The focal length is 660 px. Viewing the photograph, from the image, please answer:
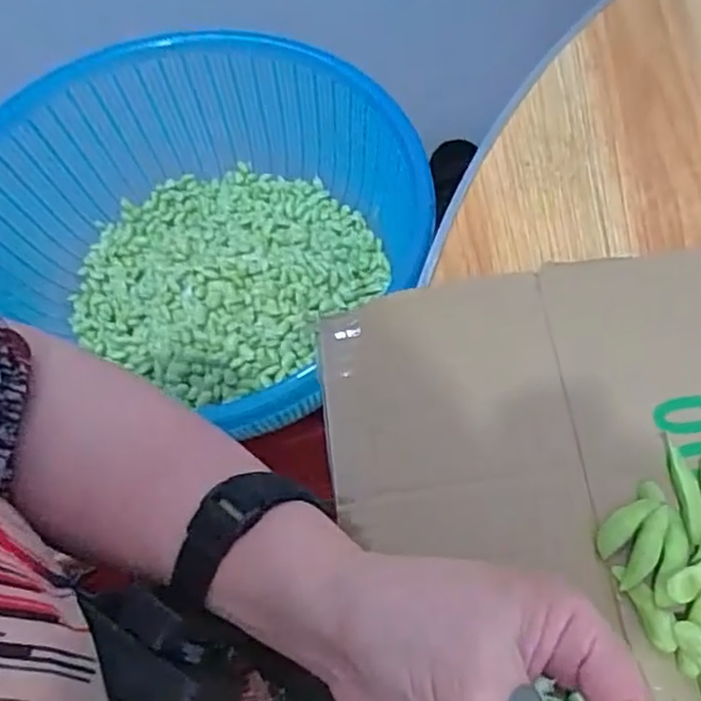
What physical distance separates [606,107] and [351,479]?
276 millimetres

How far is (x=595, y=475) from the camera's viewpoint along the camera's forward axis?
0.288m

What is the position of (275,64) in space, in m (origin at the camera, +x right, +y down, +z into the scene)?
(-0.061, -0.252, 0.657)

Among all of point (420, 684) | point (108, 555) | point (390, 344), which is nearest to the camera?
point (420, 684)

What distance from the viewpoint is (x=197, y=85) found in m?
0.697

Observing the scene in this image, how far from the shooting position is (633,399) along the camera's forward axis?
30.2 centimetres

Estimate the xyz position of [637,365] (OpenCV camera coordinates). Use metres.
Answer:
(0.140, 0.008, 0.308)

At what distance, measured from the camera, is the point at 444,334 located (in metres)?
0.342

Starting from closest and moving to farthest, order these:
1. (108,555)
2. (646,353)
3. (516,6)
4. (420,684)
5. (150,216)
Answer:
1. (420,684)
2. (108,555)
3. (646,353)
4. (150,216)
5. (516,6)

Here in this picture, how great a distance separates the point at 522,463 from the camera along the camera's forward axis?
29.7 cm

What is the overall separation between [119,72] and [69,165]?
0.319 feet

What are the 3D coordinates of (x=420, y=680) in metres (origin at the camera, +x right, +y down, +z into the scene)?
(0.021, 0.100, 0.189)

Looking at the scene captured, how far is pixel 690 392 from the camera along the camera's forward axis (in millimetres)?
300

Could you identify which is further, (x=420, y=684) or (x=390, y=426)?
(x=390, y=426)

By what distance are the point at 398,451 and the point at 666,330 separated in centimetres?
14.6

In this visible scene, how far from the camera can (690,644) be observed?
0.234 metres

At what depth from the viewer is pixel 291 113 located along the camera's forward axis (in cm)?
69.1

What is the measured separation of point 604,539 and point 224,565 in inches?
6.26

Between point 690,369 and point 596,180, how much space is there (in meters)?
0.137

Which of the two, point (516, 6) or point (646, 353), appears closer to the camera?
point (646, 353)

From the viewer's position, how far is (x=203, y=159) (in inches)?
29.13

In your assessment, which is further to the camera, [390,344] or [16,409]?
[390,344]

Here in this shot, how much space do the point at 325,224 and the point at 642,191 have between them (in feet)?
1.247
